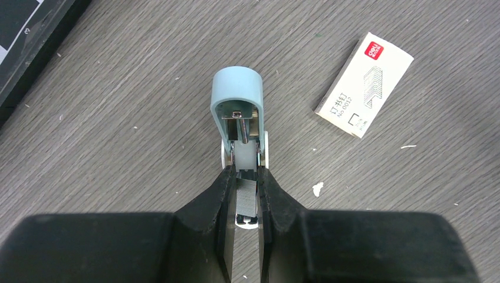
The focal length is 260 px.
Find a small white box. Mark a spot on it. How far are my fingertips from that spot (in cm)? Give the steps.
Where the fingertips would meet: at (245, 173), depth ≈ 14.9 cm
Small white box: at (377, 64), depth ≈ 14.4 cm
Ahead = object depth - fingertip depth = 14.4 - 14.9 = -0.5 cm
Right of the fingertips ≈ 7.5 cm
Down from the fingertips ≈ -6.3 cm
Total distance = √(ahead² + right² + down²) = √((-0.5)² + 7.5² + (-6.3)²) = 9.8 cm
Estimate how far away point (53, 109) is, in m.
0.175
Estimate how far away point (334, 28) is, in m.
0.159
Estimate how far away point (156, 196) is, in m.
0.179
